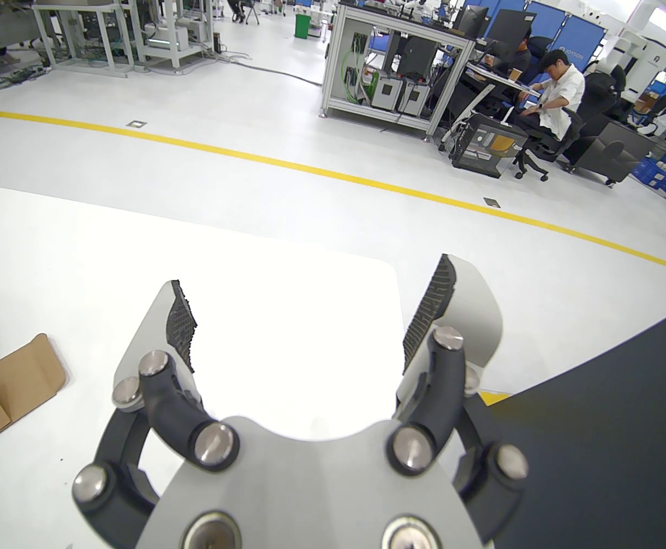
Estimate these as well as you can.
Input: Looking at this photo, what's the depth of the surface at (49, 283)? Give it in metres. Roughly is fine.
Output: I'd say 0.32 m.
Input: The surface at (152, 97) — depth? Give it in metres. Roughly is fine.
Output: The camera is 2.26 m from the surface at (152, 97).
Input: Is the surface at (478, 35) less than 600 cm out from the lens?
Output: yes
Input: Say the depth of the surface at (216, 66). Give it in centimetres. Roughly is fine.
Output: 314 cm from the camera.
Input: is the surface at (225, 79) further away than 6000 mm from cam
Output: no
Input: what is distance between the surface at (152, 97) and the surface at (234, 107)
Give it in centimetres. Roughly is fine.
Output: My estimate is 77 cm.
